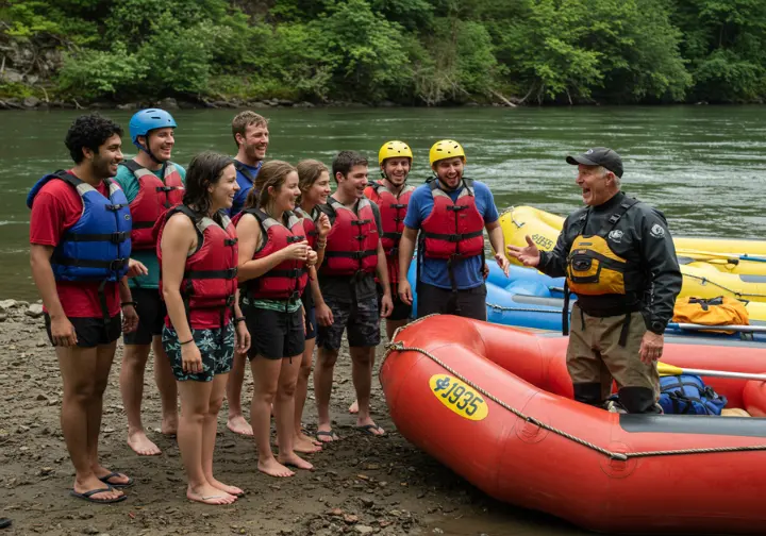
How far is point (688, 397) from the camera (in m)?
4.316
